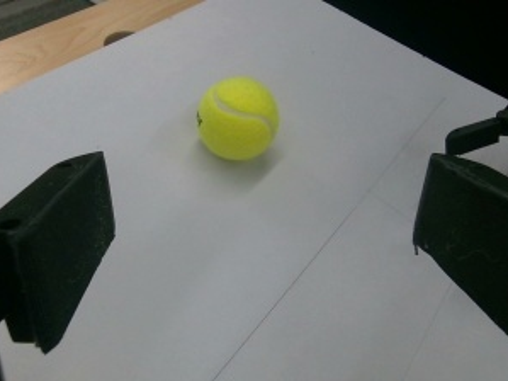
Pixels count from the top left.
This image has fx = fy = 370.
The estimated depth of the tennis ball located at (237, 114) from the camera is 27.3 centimeters.
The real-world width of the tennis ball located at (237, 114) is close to 6.2 centimeters.
